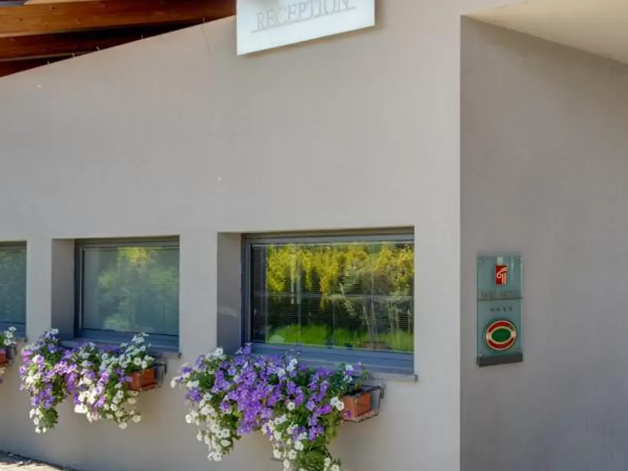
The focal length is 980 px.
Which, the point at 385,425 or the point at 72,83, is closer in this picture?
the point at 385,425

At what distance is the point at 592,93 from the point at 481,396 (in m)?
2.15

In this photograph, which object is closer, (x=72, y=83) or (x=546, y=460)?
(x=546, y=460)

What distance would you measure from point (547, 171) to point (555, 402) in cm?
140

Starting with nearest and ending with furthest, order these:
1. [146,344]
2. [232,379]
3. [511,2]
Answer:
1. [511,2]
2. [232,379]
3. [146,344]

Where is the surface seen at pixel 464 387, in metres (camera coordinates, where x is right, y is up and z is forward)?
(0.82, -0.83, 5.23)

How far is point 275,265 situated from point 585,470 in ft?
8.12

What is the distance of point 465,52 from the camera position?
208 inches

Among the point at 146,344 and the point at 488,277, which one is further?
the point at 146,344

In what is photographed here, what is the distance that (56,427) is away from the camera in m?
8.59

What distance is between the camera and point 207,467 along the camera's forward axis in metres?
6.95

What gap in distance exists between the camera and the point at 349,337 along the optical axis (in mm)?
6213

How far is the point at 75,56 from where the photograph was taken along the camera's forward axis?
8.59 m

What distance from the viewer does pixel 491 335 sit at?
535 centimetres

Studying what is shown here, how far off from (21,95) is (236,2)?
302 centimetres

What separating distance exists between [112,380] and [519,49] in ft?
12.2

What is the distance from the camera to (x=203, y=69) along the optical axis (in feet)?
23.1

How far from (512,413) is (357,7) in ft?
8.32

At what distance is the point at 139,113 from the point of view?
7660mm

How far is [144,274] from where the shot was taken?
26.3ft

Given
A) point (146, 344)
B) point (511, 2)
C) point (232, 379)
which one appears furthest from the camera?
point (146, 344)

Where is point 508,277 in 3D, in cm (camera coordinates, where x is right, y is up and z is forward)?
(110, -24, 544)

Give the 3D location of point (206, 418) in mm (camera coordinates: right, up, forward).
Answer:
(-669, -1169, 6377)
